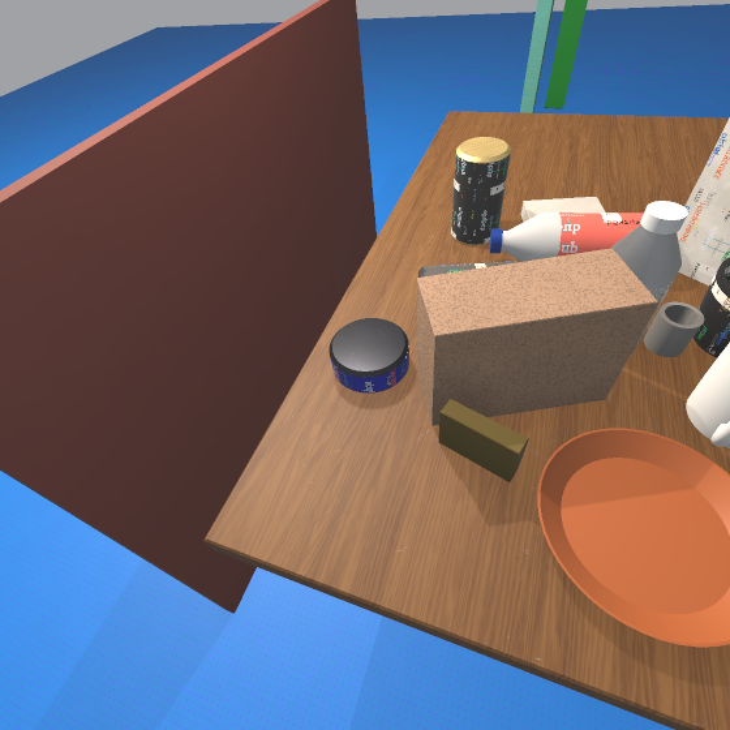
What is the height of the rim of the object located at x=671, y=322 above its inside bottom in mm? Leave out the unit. 35
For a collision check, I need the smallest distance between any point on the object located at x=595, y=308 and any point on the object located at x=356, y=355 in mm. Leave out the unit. 9
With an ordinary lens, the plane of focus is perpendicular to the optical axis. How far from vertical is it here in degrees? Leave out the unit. 49
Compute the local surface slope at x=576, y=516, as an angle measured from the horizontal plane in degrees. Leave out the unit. 0
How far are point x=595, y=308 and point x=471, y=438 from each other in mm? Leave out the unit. 141
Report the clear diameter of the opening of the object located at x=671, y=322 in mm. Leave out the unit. 29
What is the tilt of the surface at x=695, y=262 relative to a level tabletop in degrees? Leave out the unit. 90
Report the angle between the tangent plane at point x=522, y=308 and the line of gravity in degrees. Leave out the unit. 90
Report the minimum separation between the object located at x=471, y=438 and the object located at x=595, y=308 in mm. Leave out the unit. 6
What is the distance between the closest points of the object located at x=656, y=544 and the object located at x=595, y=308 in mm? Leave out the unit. 41
